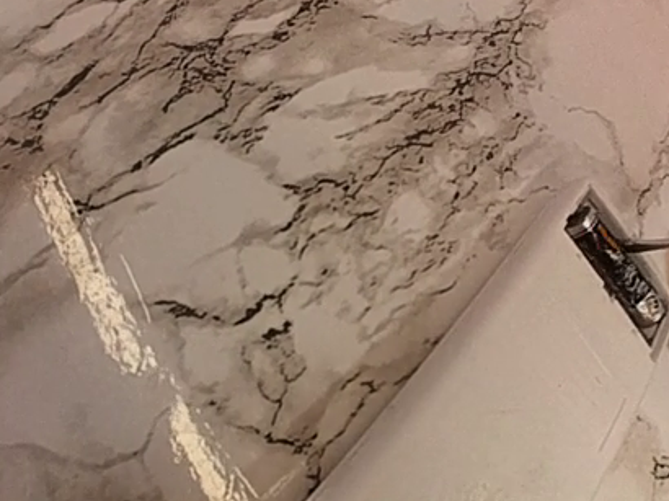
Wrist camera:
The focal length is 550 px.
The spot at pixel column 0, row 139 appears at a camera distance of 105 mm.
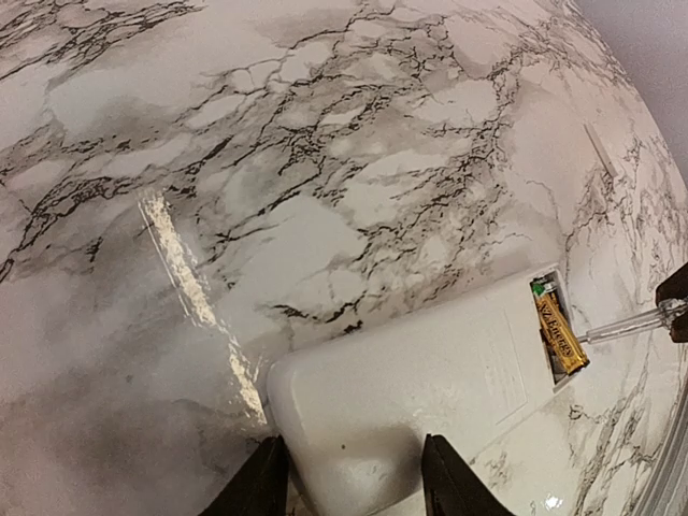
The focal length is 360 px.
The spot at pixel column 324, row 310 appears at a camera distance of 114 mm.
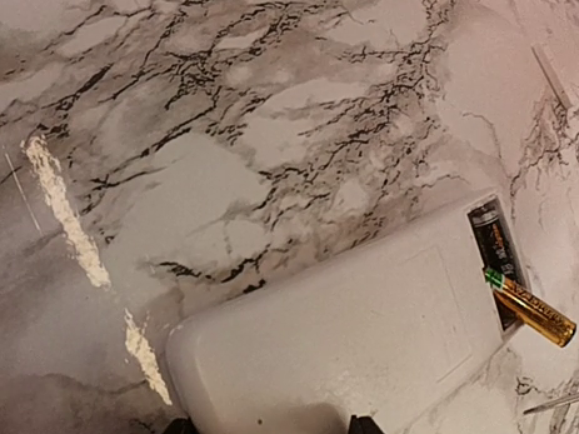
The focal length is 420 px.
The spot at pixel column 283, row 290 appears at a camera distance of 99 mm.
